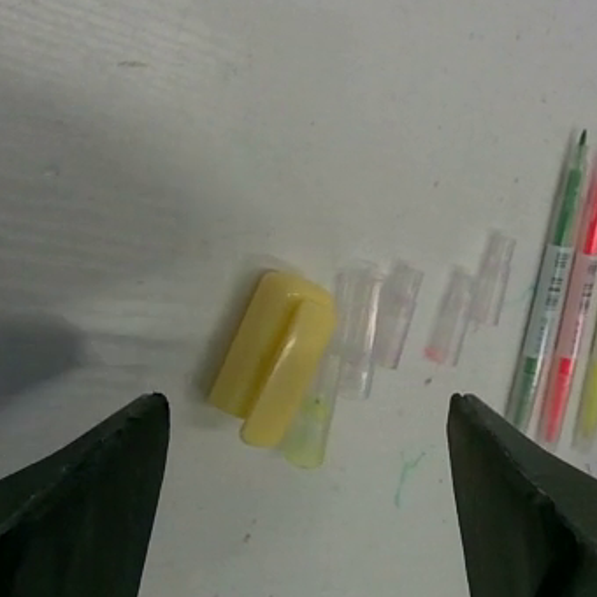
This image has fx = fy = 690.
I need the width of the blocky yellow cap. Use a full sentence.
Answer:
The blocky yellow cap is approximately 2.4 cm in width.
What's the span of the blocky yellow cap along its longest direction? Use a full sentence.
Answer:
Physically, the blocky yellow cap is about 4.3 cm in length.
